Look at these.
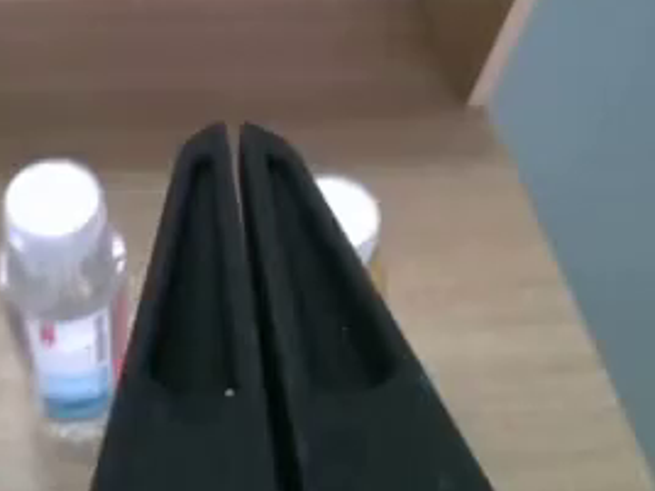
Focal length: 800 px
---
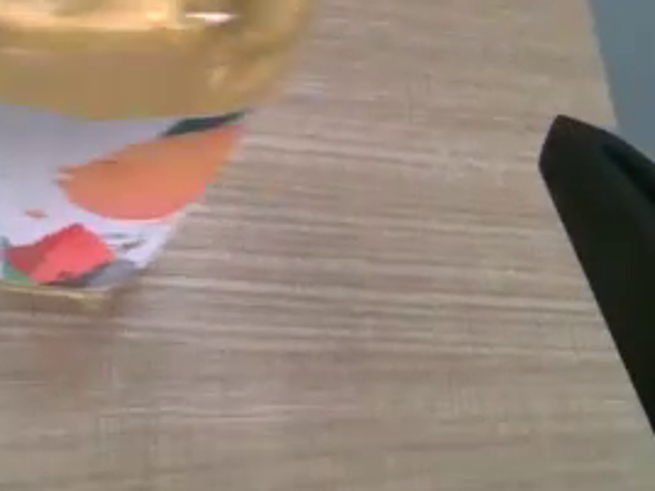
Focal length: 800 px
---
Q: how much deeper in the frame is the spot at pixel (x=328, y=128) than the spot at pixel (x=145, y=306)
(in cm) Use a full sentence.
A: The depth of the spot at pixel (x=328, y=128) minus the depth of the spot at pixel (x=145, y=306) comes out to 4.4 cm.
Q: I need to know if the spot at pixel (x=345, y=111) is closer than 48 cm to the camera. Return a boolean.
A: true
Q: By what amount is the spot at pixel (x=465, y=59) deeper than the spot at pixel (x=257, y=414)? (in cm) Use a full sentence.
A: Depth-wise, the spot at pixel (x=465, y=59) exceeds the spot at pixel (x=257, y=414) by 7.1 cm.
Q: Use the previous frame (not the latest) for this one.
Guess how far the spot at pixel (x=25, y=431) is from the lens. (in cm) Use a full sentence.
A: As far as I can tell, the spot at pixel (x=25, y=431) is 44.4 cm from the camera.
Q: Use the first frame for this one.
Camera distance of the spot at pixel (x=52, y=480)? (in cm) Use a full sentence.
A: From the lens, the spot at pixel (x=52, y=480) is about 43.4 cm away.
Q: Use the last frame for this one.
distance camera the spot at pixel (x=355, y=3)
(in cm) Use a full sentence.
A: The spot at pixel (x=355, y=3) lies at roughly 30.5 cm from the camera.
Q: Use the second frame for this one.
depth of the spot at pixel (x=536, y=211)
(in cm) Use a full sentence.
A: The distance from the camera to the spot at pixel (x=536, y=211) is 31.3 cm.
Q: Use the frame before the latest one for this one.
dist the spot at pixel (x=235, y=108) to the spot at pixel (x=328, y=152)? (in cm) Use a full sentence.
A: Going straight from the spot at pixel (x=235, y=108) to the spot at pixel (x=328, y=152) covers 8.2 cm.
